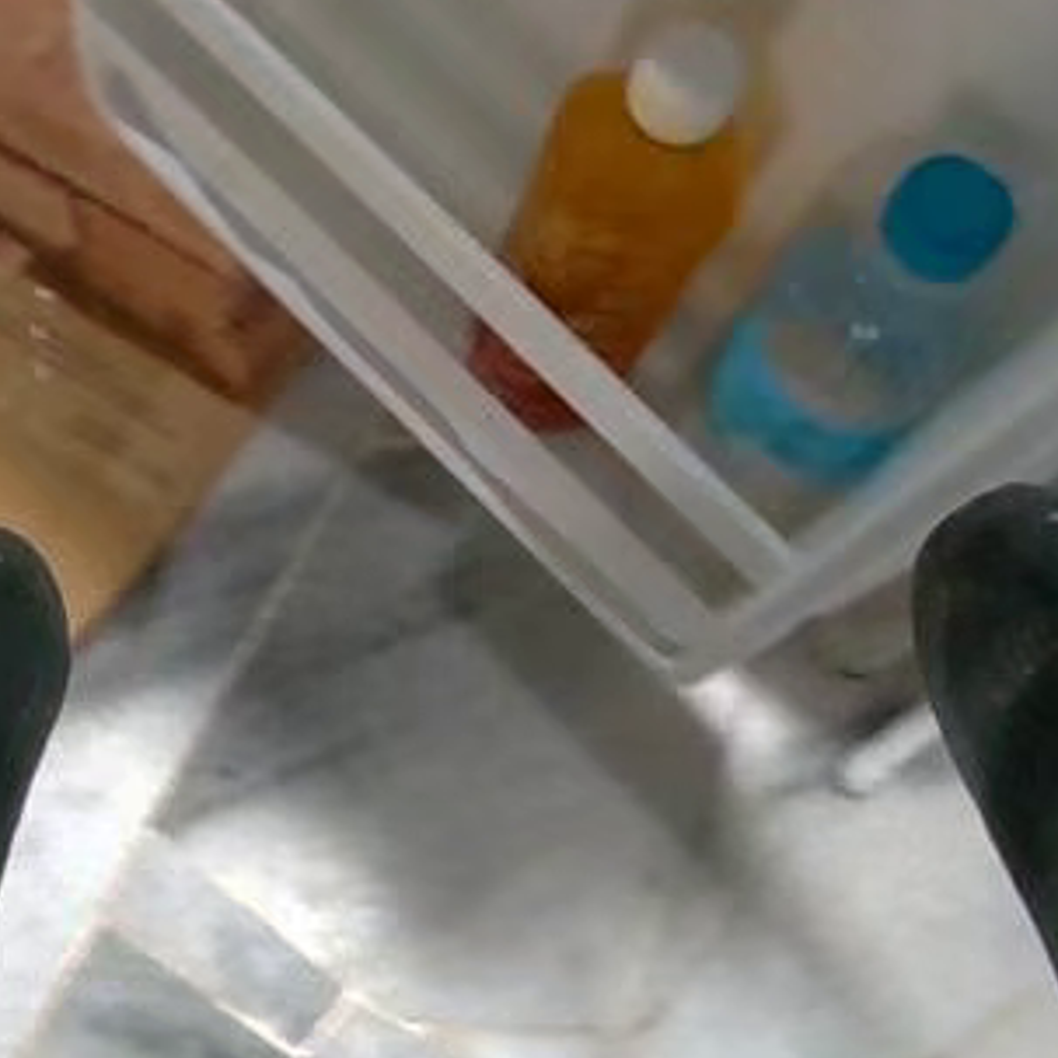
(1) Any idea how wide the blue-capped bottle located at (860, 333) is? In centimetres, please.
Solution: 6.5 centimeters
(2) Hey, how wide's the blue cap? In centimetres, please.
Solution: 3.1 centimeters
